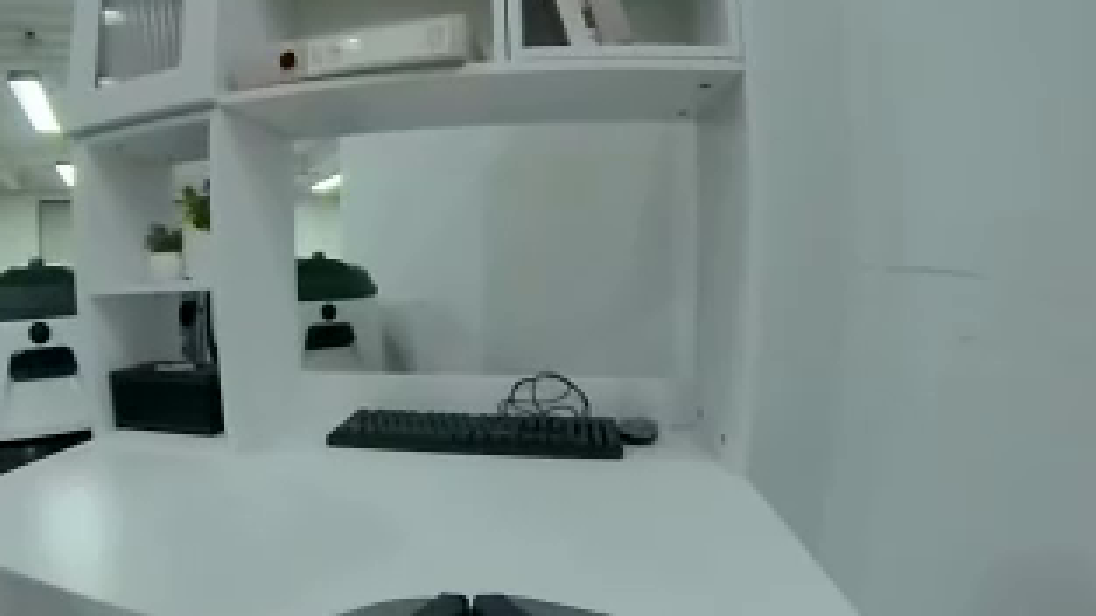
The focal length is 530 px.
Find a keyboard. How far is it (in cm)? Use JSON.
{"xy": [386, 432], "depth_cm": 75.6}
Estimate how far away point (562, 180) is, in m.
1.120
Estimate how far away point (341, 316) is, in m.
1.512
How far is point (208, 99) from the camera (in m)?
0.631
